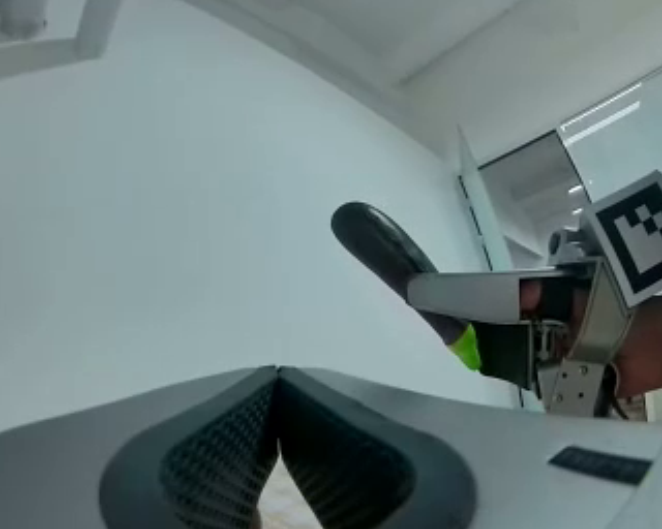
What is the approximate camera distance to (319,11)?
193.3 cm

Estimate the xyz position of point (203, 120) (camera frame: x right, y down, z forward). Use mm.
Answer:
(-399, -451, 859)

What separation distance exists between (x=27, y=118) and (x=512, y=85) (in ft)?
10.889

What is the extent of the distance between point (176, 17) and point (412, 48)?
2392 mm

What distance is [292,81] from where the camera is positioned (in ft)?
4.250

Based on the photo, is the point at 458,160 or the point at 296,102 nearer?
the point at 296,102

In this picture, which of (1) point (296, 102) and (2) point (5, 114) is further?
(1) point (296, 102)

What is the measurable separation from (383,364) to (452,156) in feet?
7.907

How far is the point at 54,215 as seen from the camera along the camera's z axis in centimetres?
50.4

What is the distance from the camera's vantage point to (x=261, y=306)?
87.3 cm

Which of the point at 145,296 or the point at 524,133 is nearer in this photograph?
the point at 145,296

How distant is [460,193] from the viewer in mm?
2733

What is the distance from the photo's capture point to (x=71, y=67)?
0.550 m

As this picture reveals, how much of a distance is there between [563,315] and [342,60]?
2.529m

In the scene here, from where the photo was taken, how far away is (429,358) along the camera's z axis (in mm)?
1495

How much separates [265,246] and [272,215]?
117 millimetres

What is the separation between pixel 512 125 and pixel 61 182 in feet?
10.438

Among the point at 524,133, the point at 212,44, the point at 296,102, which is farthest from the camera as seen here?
the point at 524,133

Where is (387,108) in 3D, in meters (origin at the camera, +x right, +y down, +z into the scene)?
(0.537, -1.357, 2.533)

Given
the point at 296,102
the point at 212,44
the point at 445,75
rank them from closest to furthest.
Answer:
the point at 212,44, the point at 296,102, the point at 445,75

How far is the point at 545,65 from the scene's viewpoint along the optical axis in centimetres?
217.4

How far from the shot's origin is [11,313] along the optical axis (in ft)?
1.364

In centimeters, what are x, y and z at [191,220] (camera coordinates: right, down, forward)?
(-36.7, -11.1, 76.2)
